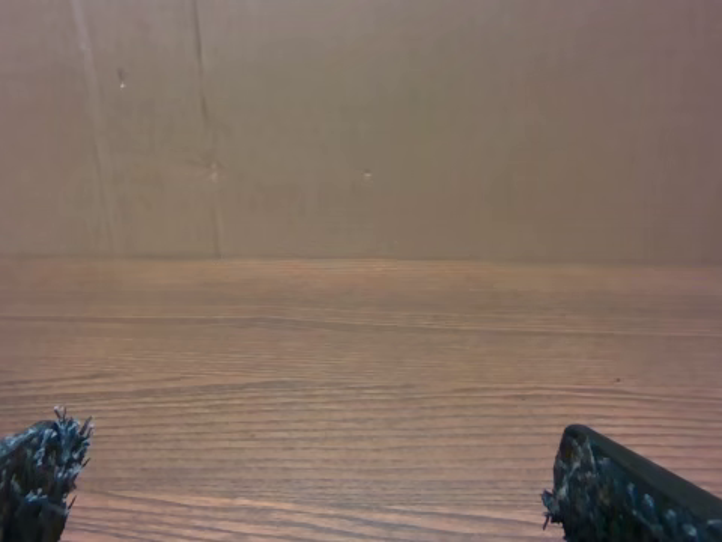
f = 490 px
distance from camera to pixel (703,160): 23.1 in
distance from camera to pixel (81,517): 11.1 in
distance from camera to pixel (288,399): 15.1 in
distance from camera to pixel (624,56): 21.3 in
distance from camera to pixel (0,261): 24.7 in
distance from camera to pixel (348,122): 22.4 in
